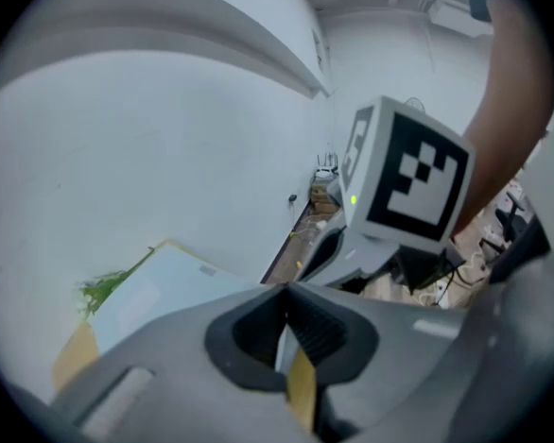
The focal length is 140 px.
Prompt: Tell me the distance between the point at (179, 100) and the point at (247, 272). [inches] Use a full sentence.
Response: The direct distance between the point at (179, 100) and the point at (247, 272) works out to 33.2 inches.

Prompt: Estimate how far from the lens the point at (260, 176) is. [inches] Use a full sentence.
Response: Measured from the camera, the point at (260, 176) is 30.4 inches away.

Prompt: From the camera's point of view, is the point at (334, 273) or the point at (215, 237) farther away? Use a full sentence.
Response: Looking at the point at (215, 237) and the point at (334, 273), the one further back is the point at (215, 237).

Prompt: What is the distance between the camera and the point at (247, 126) in inches? Use a full sentence.
Response: The point at (247, 126) has a depth from the camera of 23.9 inches.

Prompt: I'm trying to tell which is farther from the camera, the point at (339, 195) or the point at (247, 272). Use a full sentence.
Response: Seen from the camera, of the point at (339, 195) and the point at (247, 272) the further one is the point at (247, 272).

Prompt: What's the range from the camera to the point at (179, 100) in inches? Use a full sentence.
Response: The depth of the point at (179, 100) is 12.4 inches.

